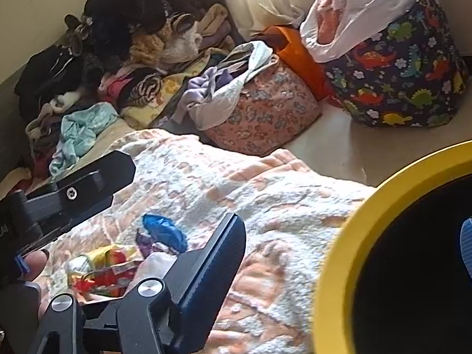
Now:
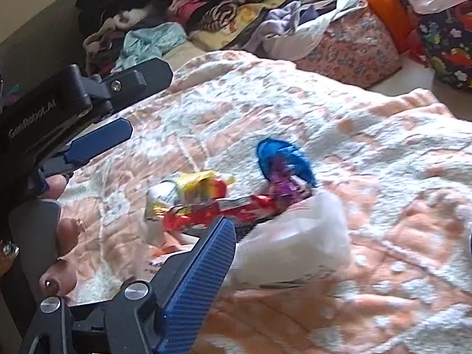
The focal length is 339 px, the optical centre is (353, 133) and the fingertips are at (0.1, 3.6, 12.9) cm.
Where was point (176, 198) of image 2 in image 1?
[89, 268]
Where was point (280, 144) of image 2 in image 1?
[154, 218]
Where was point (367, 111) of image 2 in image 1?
[229, 179]
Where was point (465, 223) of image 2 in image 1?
[285, 268]
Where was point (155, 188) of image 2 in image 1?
[72, 262]
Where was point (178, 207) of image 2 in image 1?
[86, 274]
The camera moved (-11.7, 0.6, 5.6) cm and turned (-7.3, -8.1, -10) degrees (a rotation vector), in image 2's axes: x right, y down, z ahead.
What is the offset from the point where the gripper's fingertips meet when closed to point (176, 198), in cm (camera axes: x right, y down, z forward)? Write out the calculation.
Same point in image 1: (89, 268)
Lens distortion: too large to triangulate
Depth ≈ 26.6 cm
Right of the camera ≈ -15.6 cm
Down from the camera ≈ 5.7 cm
Offset = (right, down, depth) - fingertips = (-15.6, 5.7, 26.6) - (0.1, 3.6, 12.9) = (-15.7, 2.1, 13.7) cm
If I closed now, would that point be between the fingertips? no
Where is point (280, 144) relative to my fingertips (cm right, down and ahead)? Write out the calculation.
Same point in image 1: (154, 218)
Lens distortion: too large to triangulate
Depth ≈ 30.4 cm
Right of the camera ≈ -6.7 cm
Down from the camera ≈ 1.0 cm
Offset = (right, down, depth) - fingertips = (-6.7, 1.0, 30.4) - (0.1, 3.6, 12.9) = (-6.8, -2.6, 17.5) cm
If I closed now, would that point be between the fingertips? no
